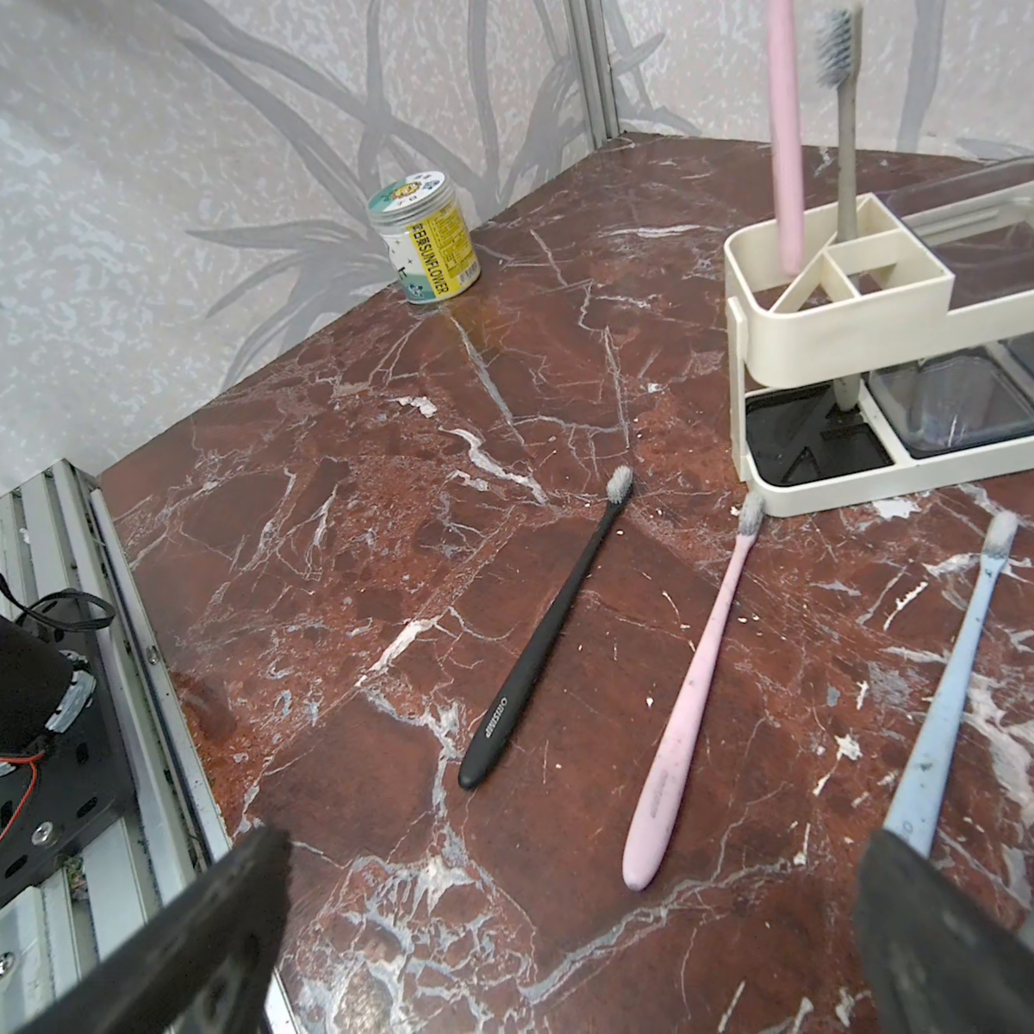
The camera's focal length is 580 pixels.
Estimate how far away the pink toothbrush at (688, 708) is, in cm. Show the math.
Real size ≈ 18.5 cm
Edges: (632, 889), (756, 493)
Size in pixels = √((756 − 632)² + (889 − 493)²) = 415 px
Depth = focal length × real size / size in pixels = 580 × 18.5 / 415 = 25.9 cm
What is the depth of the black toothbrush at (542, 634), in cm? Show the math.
Real size ≈ 18.1 cm
Edges: (465, 789), (626, 466)
Size in pixels = √((626 − 465)² + (789 − 466)²) = 361 px
Depth = focal length × real size / size in pixels = 580 × 18.1 / 361 = 29.1 cm
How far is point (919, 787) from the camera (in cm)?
21.3
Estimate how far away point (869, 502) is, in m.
0.31
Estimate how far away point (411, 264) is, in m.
0.55
